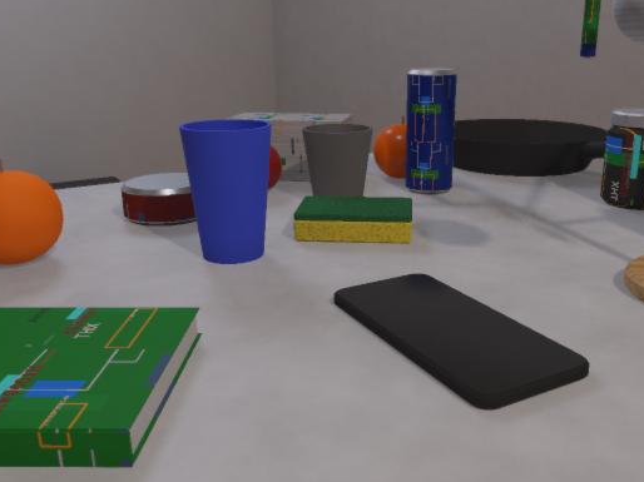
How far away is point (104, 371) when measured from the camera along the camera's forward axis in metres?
0.32

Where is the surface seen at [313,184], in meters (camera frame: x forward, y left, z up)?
(0.674, 0.008, 0.058)

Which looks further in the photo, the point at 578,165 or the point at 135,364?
the point at 578,165

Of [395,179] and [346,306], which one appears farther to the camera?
[395,179]

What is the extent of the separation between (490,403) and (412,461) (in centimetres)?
5.5

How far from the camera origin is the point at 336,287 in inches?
18.13

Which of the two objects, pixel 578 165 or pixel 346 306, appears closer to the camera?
pixel 346 306

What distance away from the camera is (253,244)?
51.3 cm

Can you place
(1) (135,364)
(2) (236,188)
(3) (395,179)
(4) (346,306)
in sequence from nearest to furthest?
(1) (135,364) → (4) (346,306) → (2) (236,188) → (3) (395,179)

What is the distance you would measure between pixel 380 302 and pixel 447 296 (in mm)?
45

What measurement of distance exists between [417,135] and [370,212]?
0.594 feet

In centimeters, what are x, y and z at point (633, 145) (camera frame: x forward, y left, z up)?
(62.3, -30.4, 9.3)

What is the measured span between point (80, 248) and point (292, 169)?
30.2 cm

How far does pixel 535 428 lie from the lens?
0.29m

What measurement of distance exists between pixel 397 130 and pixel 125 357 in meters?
0.52

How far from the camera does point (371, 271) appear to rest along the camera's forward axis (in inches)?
19.31

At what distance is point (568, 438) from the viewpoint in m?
0.28

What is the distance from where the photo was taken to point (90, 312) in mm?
384

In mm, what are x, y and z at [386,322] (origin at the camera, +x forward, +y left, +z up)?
(383, -38, -48)

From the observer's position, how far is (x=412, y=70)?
2.273 ft

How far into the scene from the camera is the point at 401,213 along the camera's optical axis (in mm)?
551

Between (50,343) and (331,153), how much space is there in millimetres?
363

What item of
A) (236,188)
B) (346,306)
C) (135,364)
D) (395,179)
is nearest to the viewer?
(135,364)
